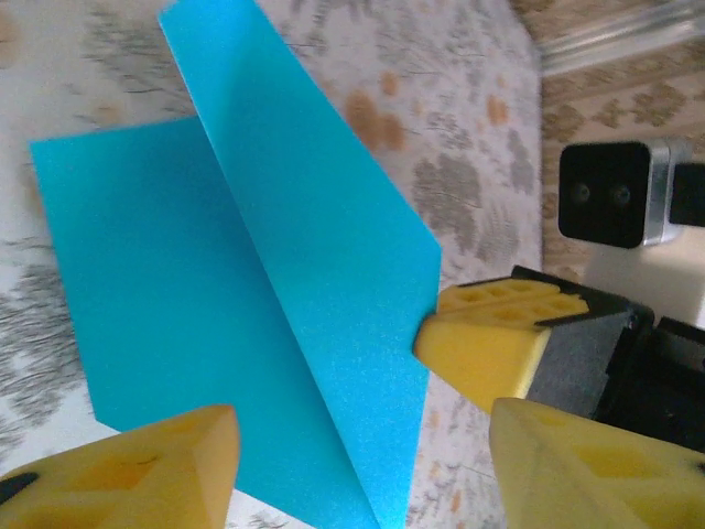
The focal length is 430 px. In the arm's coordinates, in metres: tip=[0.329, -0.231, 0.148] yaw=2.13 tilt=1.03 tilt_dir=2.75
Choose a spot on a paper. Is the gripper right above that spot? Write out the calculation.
Paper: pixel (248, 267)
Going straight down, the gripper lands at: (130, 372)
Gap right in the picture ~ 0.022 m
Gap up in the picture ~ 0.038 m
Picture right, in the arm's axes = (cos(yaw), sin(yaw)) = (cos(2.13), sin(2.13)) = (-0.531, 0.848)
Picture up, in the arm's axes = (-sin(yaw), cos(yaw)) = (-0.848, -0.531)
Move = gap right * picture right + gap up * picture up = 0.022 * (-0.531, 0.848) + 0.038 * (-0.848, -0.531) = (-0.044, -0.002) m
New position = tip + move = (0.329, -0.231) + (-0.044, -0.002) = (0.285, -0.233) m
Distance to move = sqrt((-0.044)**2 + (-0.002)**2) = 0.044 m
Lined up (within 0.02 m)? 0.044 >= 0.02, so no
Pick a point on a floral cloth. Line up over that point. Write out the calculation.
Floral cloth: pixel (432, 79)
Going straight down, the gripper lands at: (130, 372)
Gap right in the picture ~ 0.280 m
Gap up in the picture ~ 0.229 m
Picture right, in the arm's axes = (cos(yaw), sin(yaw)) = (cos(2.13), sin(2.13)) = (-0.531, 0.848)
Picture up, in the arm's axes = (-sin(yaw), cos(yaw)) = (-0.848, -0.531)
Move = gap right * picture right + gap up * picture up = 0.280 * (-0.531, 0.848) + 0.229 * (-0.848, -0.531) = (-0.343, 0.116) m
New position = tip + move = (0.329, -0.231) + (-0.343, 0.116) = (-0.014, -0.115) m
Distance to move = sqrt((-0.343)**2 + 0.116**2) = 0.362 m
Lined up to begin with (within 0.02 m)? 0.362 >= 0.02, so no
